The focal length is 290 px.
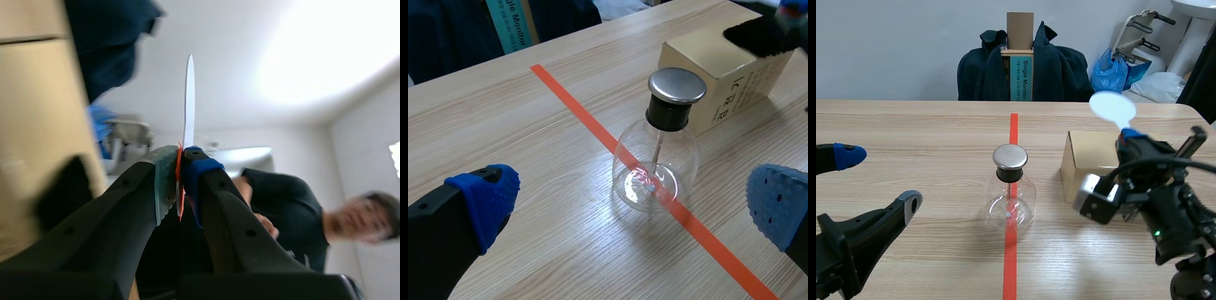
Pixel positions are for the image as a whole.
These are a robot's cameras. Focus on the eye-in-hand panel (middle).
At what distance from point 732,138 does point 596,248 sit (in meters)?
0.252

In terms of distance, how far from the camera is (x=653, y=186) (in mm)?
299

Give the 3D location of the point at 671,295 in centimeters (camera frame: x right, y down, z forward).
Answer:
(6.3, 14.4, 27.4)

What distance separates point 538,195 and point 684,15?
540mm

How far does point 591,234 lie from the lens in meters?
0.315

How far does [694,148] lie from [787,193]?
0.211m

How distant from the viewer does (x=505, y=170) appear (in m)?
0.102

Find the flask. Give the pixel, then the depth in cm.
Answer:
(654,159), 28.2 cm

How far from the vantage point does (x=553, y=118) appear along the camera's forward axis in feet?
1.413

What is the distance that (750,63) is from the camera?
1.194 ft

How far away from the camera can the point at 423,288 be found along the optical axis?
0.070m

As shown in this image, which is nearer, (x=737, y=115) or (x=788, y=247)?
(x=788, y=247)

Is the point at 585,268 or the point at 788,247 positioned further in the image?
the point at 585,268

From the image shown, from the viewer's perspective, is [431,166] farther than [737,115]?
No

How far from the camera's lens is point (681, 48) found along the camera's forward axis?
375 mm

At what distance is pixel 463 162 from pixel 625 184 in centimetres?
21.8

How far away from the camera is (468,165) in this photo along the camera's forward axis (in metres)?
0.372

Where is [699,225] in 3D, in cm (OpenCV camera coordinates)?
(10.5, 8.7, 32.4)
